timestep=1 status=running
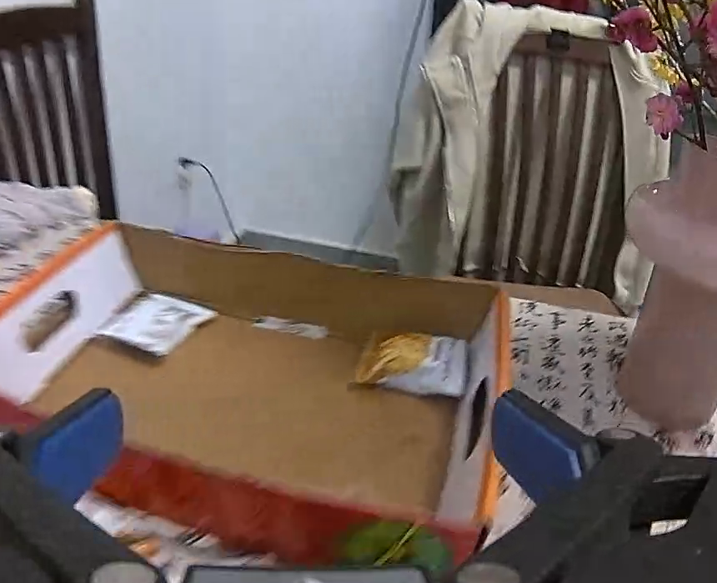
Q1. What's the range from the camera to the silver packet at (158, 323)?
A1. 45.7 centimetres.

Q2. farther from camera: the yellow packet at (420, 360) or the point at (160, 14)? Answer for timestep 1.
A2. The point at (160, 14).

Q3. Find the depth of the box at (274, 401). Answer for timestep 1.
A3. 42.2 centimetres.

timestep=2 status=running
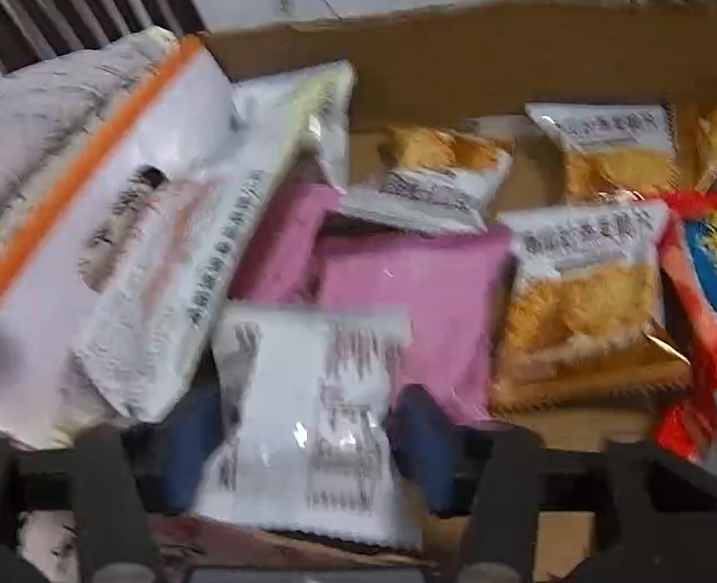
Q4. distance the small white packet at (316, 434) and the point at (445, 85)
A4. 20.2 centimetres.

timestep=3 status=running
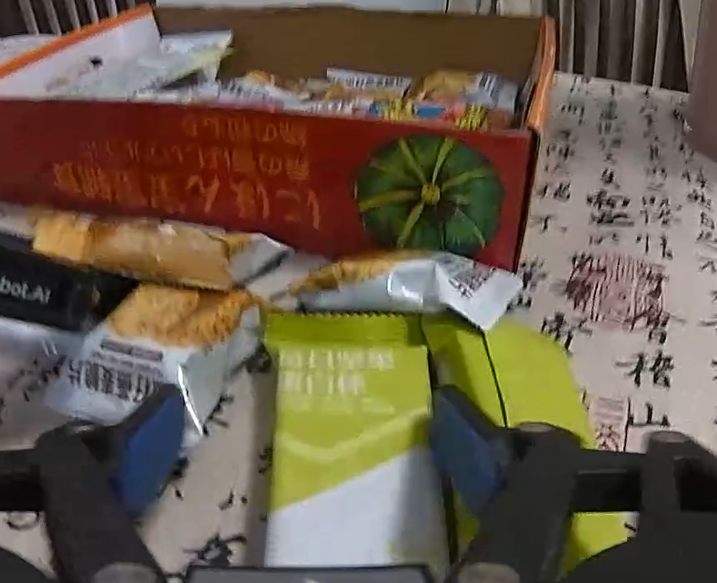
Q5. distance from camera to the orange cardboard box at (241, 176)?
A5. 25.7 centimetres.

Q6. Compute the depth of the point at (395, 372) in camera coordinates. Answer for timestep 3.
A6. 18.2 centimetres.

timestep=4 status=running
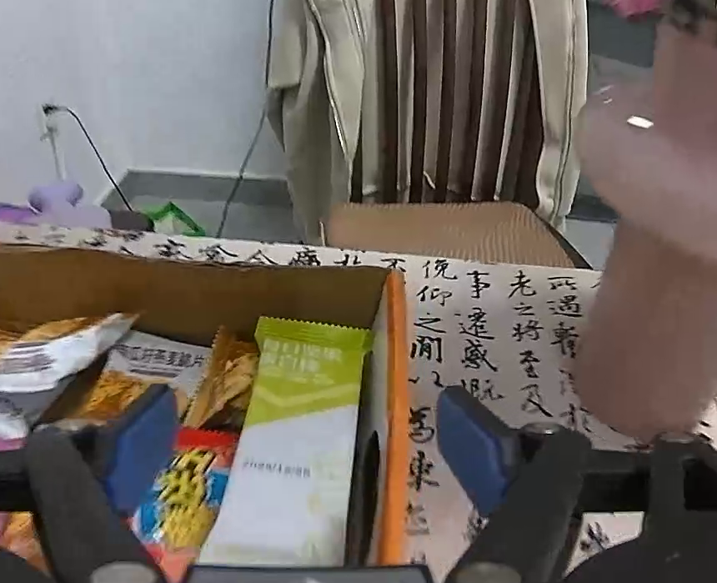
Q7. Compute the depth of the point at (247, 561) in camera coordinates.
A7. 18.7 centimetres.

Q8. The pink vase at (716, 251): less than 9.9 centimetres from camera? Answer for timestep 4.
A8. No.

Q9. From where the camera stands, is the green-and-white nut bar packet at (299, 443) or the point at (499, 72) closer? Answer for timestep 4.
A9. The green-and-white nut bar packet at (299, 443).

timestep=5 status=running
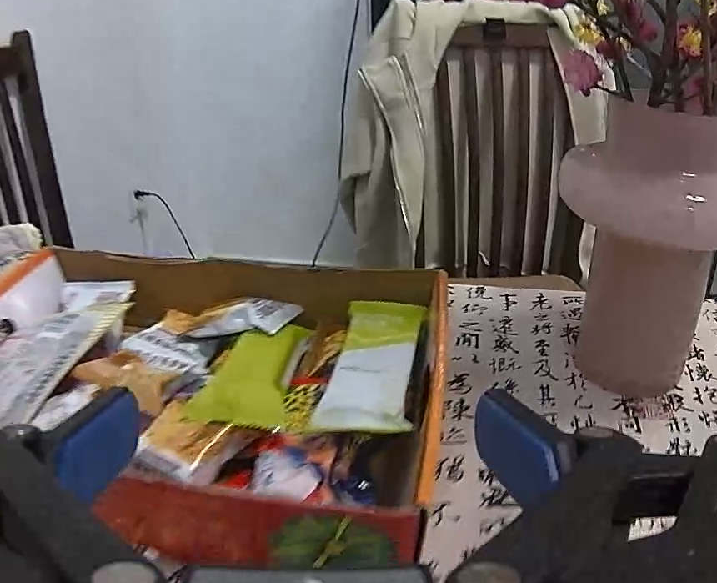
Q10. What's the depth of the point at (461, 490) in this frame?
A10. 34.0 centimetres.

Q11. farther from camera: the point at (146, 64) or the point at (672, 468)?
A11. The point at (146, 64).

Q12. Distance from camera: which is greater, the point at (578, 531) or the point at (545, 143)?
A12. The point at (545, 143).

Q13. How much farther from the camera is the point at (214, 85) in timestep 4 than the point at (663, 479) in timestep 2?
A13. 152.6 centimetres.

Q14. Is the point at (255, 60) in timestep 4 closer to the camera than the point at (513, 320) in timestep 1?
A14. No.

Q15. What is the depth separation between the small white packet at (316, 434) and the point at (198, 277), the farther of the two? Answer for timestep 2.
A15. 6.9 centimetres.

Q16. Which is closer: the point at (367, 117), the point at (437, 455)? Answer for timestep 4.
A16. The point at (437, 455).

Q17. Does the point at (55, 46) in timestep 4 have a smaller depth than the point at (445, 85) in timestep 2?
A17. No.

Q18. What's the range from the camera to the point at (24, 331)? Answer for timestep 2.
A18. 19.9 centimetres.

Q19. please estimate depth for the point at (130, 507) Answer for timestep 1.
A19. 30.9 centimetres.

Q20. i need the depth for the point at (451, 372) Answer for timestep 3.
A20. 18.1 centimetres.

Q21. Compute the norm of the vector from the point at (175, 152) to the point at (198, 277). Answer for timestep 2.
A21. 10.5 centimetres.

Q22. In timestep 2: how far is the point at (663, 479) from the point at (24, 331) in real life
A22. 20.3 centimetres.

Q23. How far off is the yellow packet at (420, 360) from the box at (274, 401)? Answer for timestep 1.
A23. 10.5 centimetres.

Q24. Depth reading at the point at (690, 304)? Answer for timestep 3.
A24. 24.0 centimetres.

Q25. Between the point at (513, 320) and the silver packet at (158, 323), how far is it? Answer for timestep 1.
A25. 29.8 centimetres.

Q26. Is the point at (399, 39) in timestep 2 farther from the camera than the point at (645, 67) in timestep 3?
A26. No.

